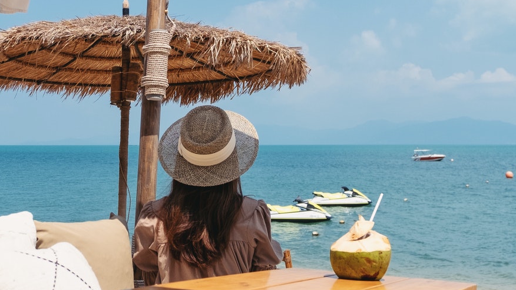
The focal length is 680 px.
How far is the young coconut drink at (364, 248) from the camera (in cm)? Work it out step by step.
Edges: (360, 216), (360, 280)
Physical size ≈ 20.6 cm
Apparent size = 280 - 216 = 64 px
Depth = focal length × physical size / apparent size = 680 × 20.6 / 64 = 218.9 cm
